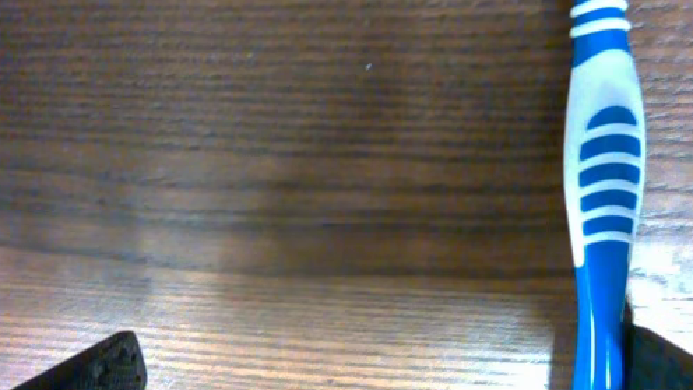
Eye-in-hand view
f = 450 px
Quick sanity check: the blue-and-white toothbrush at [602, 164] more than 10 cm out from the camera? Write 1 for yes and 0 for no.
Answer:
0
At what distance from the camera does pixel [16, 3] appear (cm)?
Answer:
10.1 cm
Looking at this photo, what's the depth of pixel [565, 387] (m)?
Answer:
0.100 m
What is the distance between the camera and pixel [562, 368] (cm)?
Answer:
9.9 cm
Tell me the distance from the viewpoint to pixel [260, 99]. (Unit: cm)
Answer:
9.6 cm
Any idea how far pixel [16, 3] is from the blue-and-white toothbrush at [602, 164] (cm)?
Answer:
12.5 cm
